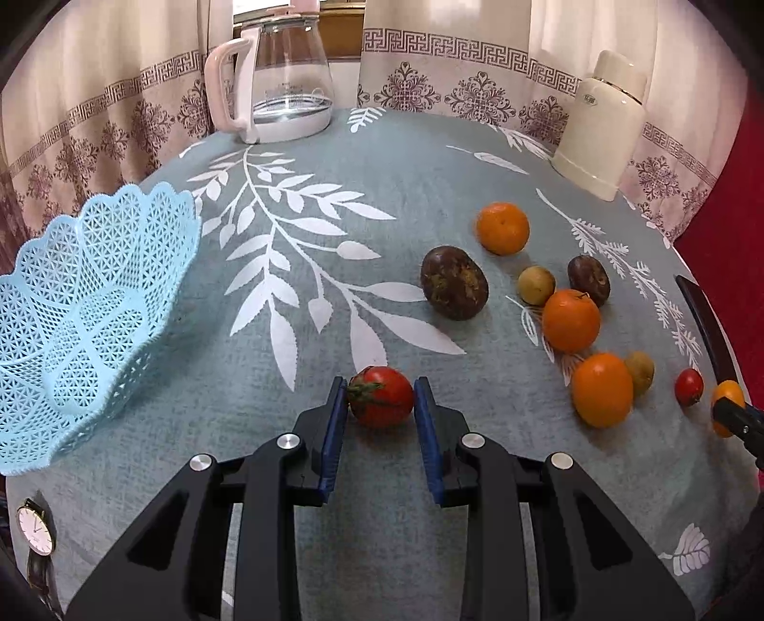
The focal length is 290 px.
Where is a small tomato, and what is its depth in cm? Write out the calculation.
Pixel: (382, 395)
Opposite edges: (376, 365), (383, 428)
Span in the image = sqrt((383 - 376)**2 + (428 - 365)**2) = 63 px
Real span ~ 2.5 cm
Depth = focal length * real span / span in the image = 290 * 2.5 / 63 = 11.5 cm
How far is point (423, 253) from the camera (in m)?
0.197
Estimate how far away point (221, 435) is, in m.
0.109
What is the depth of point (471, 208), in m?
0.239
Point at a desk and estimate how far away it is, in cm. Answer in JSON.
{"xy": [334, 158], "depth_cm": 28.5}
